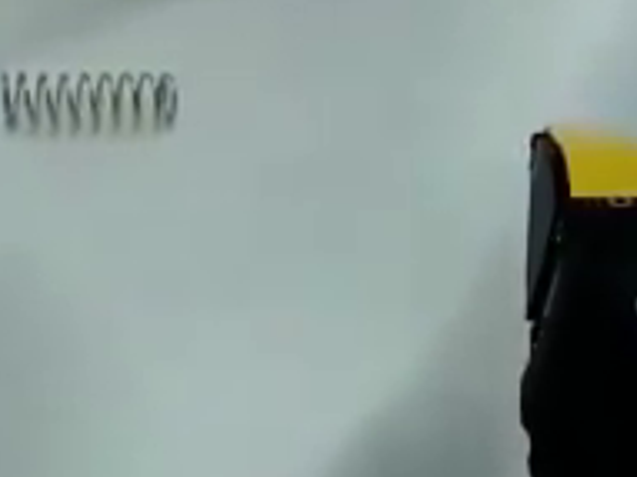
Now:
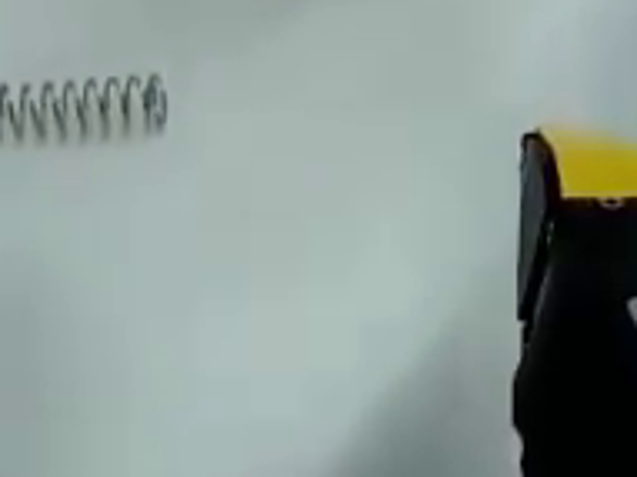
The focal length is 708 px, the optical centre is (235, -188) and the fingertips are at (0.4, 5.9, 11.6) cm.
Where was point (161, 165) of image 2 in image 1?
[171, 163]
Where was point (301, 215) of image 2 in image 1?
[304, 211]
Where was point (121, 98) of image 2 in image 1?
[134, 94]
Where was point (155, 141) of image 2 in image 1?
[164, 139]
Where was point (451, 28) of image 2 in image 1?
[456, 41]
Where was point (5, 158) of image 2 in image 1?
[18, 148]
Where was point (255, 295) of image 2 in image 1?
[255, 284]
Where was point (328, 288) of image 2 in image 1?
[328, 283]
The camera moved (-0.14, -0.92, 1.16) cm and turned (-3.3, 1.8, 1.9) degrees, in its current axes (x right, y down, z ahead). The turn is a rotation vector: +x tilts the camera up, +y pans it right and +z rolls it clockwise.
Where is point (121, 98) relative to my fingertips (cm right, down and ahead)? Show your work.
In image 1: (134, 94)
Lens distortion: large, but it has little effect on this depth
Without the rotation = (134, 94) rotated by (3.3, -1.8, -1.9) degrees = (122, 52)
Shift in y = 52 - 98 = -46 px
Pixels from centre = 52 - (-188) = 240 px
Depth = (focal length × move down - pixels from centre × move ahead) / shift = (708 × (-0.92) - 240 × 1.16) / (-46) = (-651.36 - 278.4) / (-46) = -929.76 / (-46) = 20.2 cm
Right of the camera ≈ -3.5 cm
Down from the camera ≈ 8.7 cm
Offset = (right, down, depth) - fingertips = (-3.5, 8.7, 20.2) - (0.4, 5.9, 11.6) = (-3.9, 2.8, 8.6) cm
If I closed now, would that point be between the fingertips? no
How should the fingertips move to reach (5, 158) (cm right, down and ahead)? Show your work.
In image 1: (18, 148)
Lens distortion: too large to triangulate
Depth ≈ 17.0 cm
Right of the camera ≈ -6.3 cm
Down from the camera ≈ 9.5 cm
Offset = (right, down, depth) - fingertips = (-6.3, 9.5, 17.0) - (0.4, 5.9, 11.6) = (-6.7, 3.6, 5.4) cm
If I closed now, would that point be between the fingertips? no
